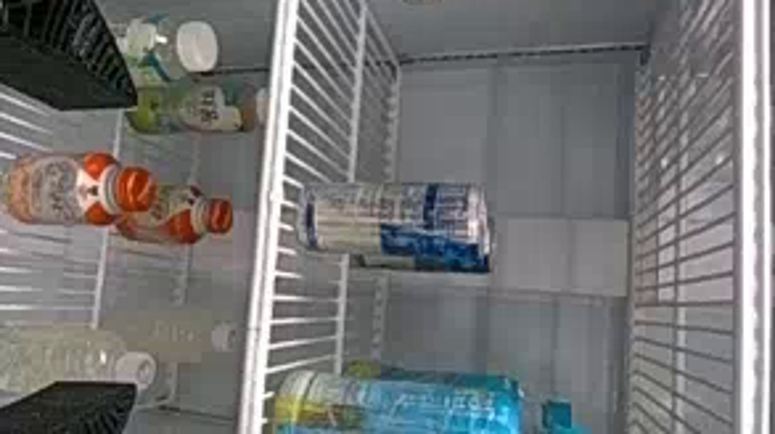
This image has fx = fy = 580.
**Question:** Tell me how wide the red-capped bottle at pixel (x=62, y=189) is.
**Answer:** around 0.06m

